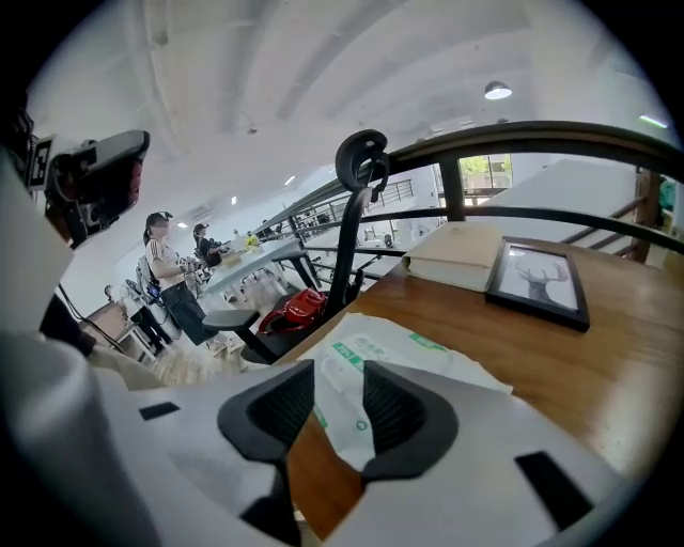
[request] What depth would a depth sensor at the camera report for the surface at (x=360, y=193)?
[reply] 30.0 centimetres
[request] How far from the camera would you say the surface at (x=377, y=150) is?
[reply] 36.1 centimetres
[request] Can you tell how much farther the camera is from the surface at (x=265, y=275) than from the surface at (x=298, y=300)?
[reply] 254.6 centimetres
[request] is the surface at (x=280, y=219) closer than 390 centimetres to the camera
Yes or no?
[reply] Yes
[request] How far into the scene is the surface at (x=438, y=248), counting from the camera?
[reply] 26.9 centimetres
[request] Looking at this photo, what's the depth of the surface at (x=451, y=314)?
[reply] 18.9 centimetres
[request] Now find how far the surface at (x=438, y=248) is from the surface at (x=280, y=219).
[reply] 177.1 centimetres
